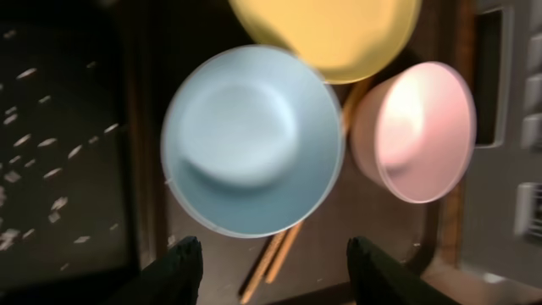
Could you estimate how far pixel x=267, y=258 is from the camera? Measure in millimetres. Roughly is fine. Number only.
232
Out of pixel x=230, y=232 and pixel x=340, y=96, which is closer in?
pixel x=230, y=232
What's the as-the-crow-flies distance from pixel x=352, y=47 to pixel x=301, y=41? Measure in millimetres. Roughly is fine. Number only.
51
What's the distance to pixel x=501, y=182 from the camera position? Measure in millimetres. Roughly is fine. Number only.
303
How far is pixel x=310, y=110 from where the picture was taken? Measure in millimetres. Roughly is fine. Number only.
208
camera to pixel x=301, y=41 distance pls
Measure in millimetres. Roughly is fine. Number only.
226
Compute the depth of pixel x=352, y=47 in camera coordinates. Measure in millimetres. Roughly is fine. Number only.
244
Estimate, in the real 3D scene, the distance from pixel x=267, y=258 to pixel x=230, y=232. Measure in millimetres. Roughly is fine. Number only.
75
